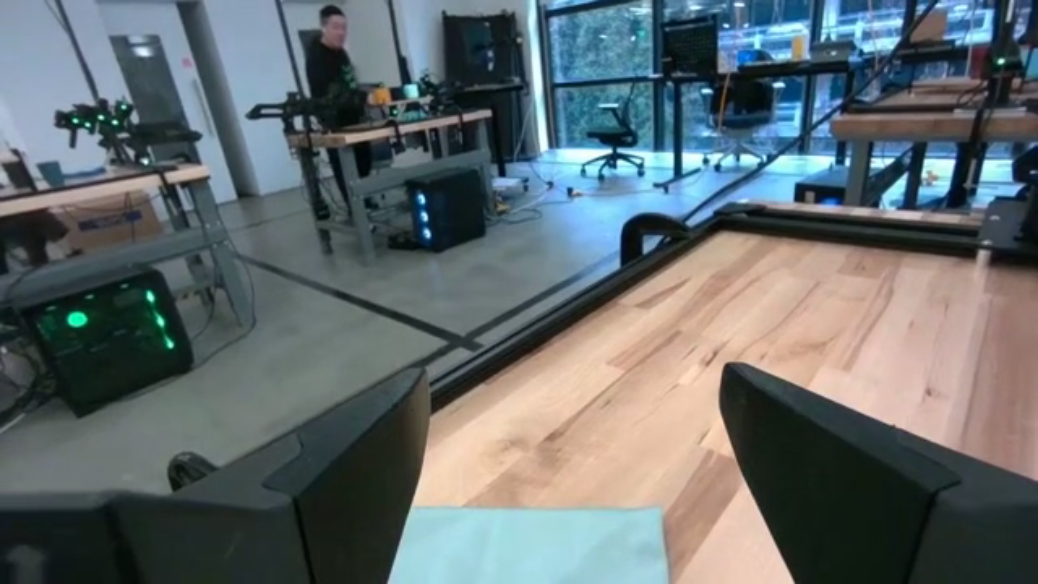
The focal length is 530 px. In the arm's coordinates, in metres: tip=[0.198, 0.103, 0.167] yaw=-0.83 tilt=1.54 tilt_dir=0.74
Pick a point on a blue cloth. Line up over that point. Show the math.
Blue cloth: pixel (536, 544)
Where the gripper would land: below the picture
Offset right in the picture ≈ -0.017 m
Offset up in the picture ≈ 0.128 m
Picture right, in the arm's axes = (cos(yaw), sin(yaw)) = (cos(-0.83), sin(-0.83)) = (0.675, -0.738)
Picture up, in the arm's axes = (-sin(yaw), cos(yaw)) = (0.738, 0.675)
Move = offset right * picture right + offset up * picture up = -0.017 * (0.675, -0.738) + 0.128 * (0.738, 0.675) = (0.083, 0.099) m
Goal = tip + move = (0.198, 0.103) + (0.083, 0.099) = (0.281, 0.202) m
Distance to move = sqrt(0.083^2 + 0.099^2) = 0.129 m
Already lined up (within 0.02 m)? 0.129 >= 0.02, so no
